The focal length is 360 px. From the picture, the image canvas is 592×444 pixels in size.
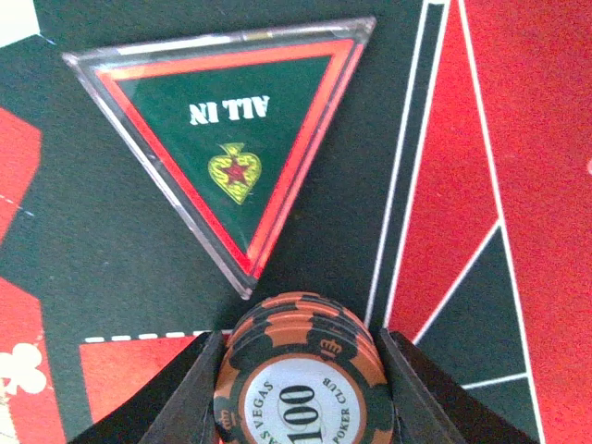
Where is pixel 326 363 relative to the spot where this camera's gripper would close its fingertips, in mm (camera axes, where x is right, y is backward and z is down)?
(5, 18, -4)

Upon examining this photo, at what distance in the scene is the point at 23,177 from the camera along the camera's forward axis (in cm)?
9.4

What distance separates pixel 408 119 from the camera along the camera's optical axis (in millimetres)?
88

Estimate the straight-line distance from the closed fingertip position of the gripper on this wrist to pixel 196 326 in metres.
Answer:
0.029

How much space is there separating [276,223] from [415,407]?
50mm

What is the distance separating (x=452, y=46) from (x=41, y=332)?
0.432ft

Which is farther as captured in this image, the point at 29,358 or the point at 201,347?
the point at 29,358

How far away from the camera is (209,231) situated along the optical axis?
3.65 inches

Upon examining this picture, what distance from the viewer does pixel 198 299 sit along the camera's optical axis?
96 mm

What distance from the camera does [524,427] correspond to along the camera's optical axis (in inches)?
3.82

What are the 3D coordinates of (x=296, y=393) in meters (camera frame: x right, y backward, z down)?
(0.000, -0.079, 0.038)

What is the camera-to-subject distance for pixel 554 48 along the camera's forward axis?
0.084 metres

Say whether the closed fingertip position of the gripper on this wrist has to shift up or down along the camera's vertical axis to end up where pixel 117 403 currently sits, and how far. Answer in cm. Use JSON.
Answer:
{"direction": "down", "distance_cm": 1.7}

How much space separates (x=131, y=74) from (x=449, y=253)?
0.091 meters

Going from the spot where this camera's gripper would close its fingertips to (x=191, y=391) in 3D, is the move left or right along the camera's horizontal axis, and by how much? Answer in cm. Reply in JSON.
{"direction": "left", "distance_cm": 2.1}

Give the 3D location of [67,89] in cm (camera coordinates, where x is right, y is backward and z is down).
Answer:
(-5.8, -9.1, -3.4)

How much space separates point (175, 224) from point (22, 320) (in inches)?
2.08

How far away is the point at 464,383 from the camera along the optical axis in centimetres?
9.6

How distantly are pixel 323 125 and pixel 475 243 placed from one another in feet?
0.160

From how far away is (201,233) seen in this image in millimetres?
93

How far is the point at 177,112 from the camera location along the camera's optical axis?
8.8cm

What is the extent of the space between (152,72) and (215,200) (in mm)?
34

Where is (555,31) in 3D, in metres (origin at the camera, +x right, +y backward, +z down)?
(0.061, -0.084, -0.044)
